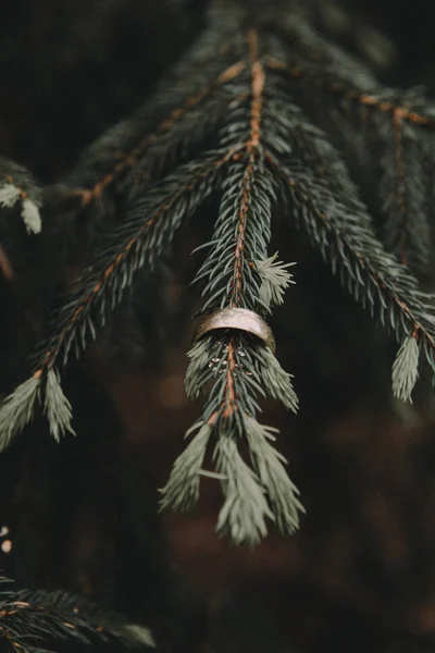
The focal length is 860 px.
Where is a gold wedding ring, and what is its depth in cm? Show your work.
Position in the image: (237, 323)
Opposite edges: (203, 319), (271, 330)
Apparent size = sqrt((271 - 203)**2 + (330 - 319)**2) = 69 px
Actual size ~ 1.8 cm
Distance from the camera = focal length * actual size / apparent size = 860 * 1.8 / 69 = 22.4 cm
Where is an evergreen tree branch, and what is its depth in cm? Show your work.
Position in the image: (232, 348)
Opposite edges: (232, 540), (253, 31)
Apparent size = sqrt((253 - 232)**2 + (540 - 31)**2) = 509 px
Actual size ~ 13.9 cm
Distance from the camera = focal length * actual size / apparent size = 860 * 13.9 / 509 = 23.5 cm
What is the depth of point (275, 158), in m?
0.292
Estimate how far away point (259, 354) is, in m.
0.236
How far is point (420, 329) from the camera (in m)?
0.257
